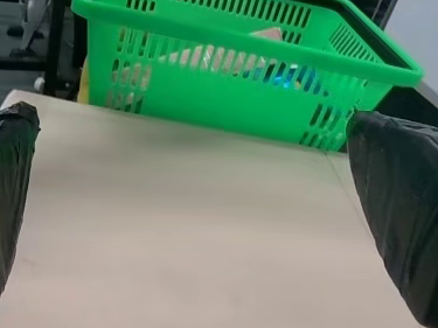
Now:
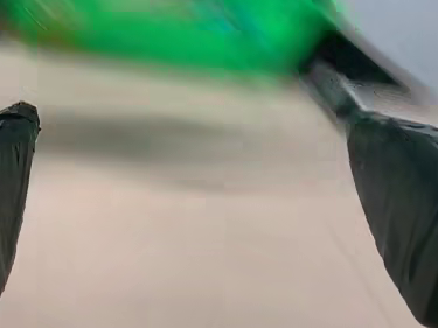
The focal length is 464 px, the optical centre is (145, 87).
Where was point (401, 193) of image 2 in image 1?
on the gripper
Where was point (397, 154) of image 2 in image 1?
on the gripper
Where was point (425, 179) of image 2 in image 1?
on the gripper
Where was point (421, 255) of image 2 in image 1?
on the gripper
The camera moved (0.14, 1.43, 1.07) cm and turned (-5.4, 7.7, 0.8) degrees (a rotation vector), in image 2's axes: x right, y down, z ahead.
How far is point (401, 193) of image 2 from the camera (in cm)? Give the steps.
Same point in image 1: it moves with the camera, so can't triangulate
Depth by eye ≈ 8.1 cm
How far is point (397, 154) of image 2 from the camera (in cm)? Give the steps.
Same point in image 1: it moves with the camera, so can't triangulate
Depth by eye ≈ 8.2 cm
